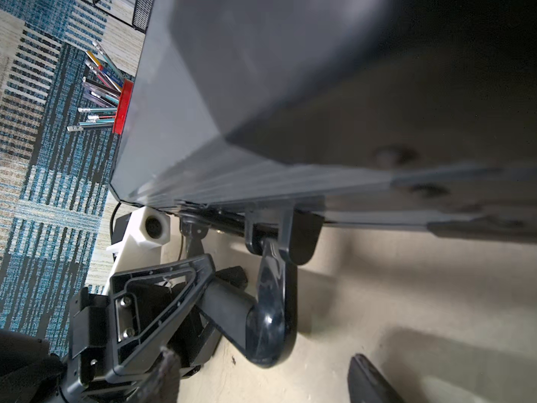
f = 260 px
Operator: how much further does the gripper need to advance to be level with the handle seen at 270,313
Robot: I'd say 2.2 cm.
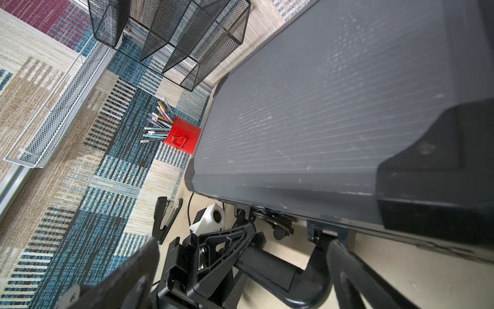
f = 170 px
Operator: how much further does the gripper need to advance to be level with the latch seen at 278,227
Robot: I'd say 8.8 cm.
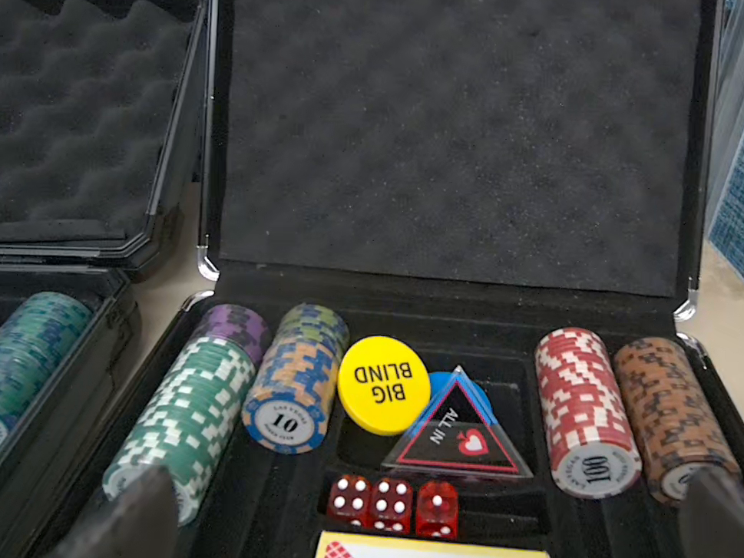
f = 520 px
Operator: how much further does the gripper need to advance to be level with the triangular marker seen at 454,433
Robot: I'd say 12.0 cm.
